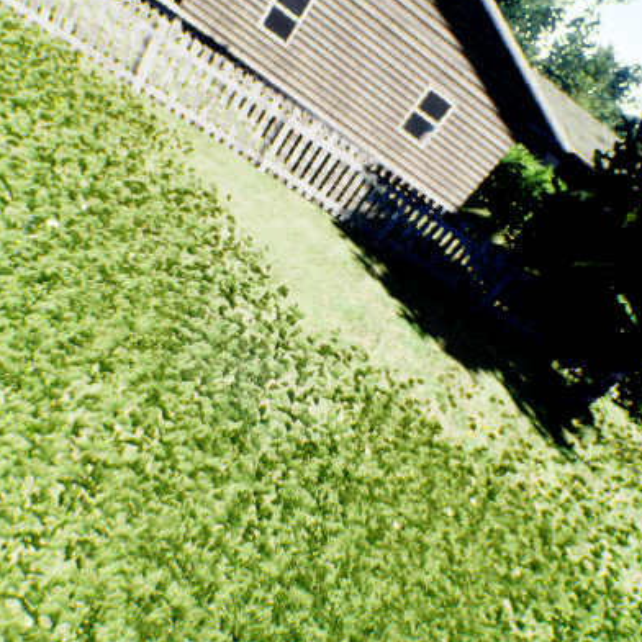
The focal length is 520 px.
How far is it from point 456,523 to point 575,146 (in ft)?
96.1

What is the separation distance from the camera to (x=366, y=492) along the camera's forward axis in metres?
4.64

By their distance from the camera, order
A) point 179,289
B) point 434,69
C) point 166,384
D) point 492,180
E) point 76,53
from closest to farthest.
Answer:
point 166,384 < point 179,289 < point 76,53 < point 434,69 < point 492,180

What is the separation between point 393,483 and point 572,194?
16.7 feet

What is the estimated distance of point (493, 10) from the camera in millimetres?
13208

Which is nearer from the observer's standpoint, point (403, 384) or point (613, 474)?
point (403, 384)

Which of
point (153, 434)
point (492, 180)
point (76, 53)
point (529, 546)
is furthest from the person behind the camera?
point (492, 180)

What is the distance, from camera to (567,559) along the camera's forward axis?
18.8ft

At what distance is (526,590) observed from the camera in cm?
505

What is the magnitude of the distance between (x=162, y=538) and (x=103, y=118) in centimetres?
565

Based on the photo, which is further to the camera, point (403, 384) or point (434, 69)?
point (434, 69)

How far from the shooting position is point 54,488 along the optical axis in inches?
122

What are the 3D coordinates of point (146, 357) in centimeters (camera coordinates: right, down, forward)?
(-138, 27, 415)

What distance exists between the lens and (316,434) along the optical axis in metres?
4.85

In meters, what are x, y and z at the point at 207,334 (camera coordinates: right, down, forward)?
(-1.04, 0.11, 4.78)

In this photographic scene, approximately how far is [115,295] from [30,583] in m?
2.37

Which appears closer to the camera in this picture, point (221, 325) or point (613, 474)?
point (221, 325)

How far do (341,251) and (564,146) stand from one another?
394 inches

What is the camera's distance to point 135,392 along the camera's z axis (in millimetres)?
3847

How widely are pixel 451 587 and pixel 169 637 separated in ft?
7.95

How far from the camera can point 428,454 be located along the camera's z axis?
18.5ft

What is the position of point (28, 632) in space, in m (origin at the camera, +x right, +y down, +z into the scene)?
(-1.35, 1.42, 2.52)

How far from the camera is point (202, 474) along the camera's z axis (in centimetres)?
374
